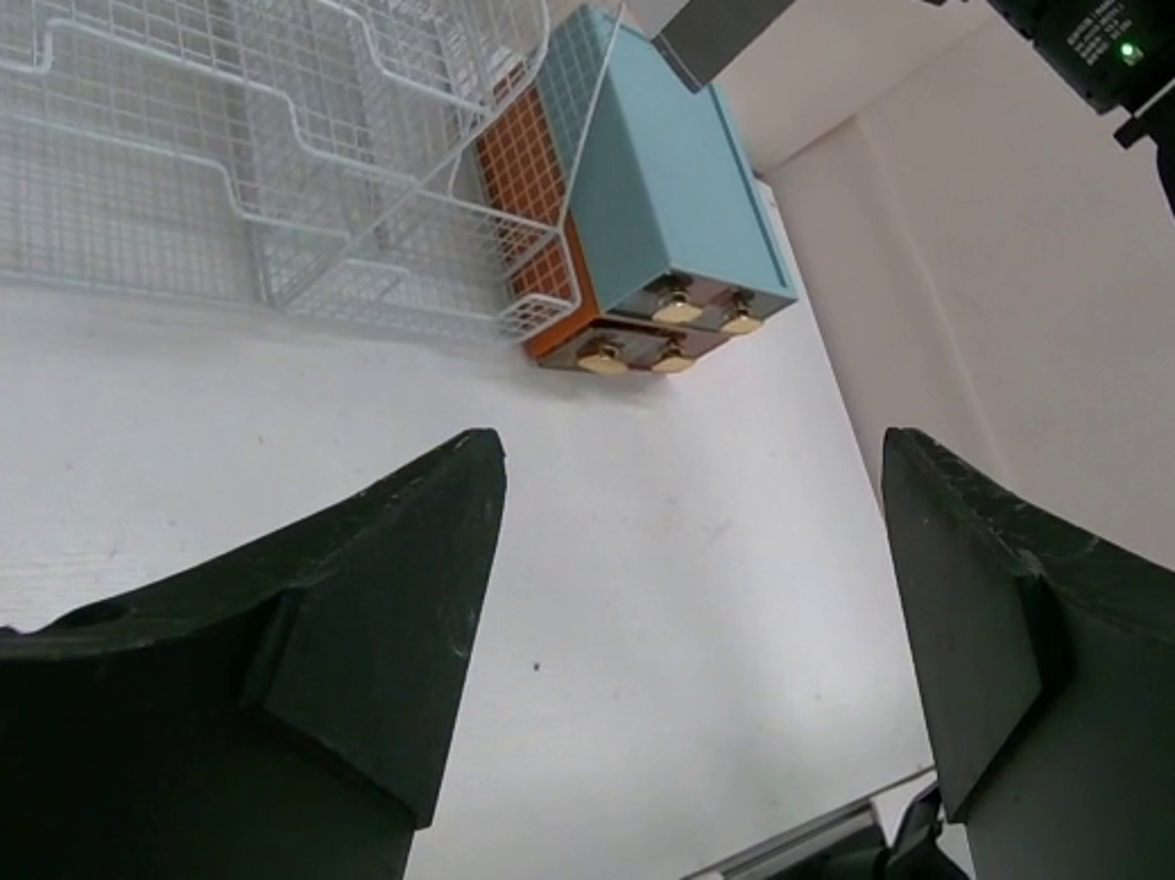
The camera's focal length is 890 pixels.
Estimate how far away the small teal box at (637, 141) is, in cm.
66.2
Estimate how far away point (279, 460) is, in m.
0.48
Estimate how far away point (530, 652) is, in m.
0.55
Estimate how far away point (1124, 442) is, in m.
0.86
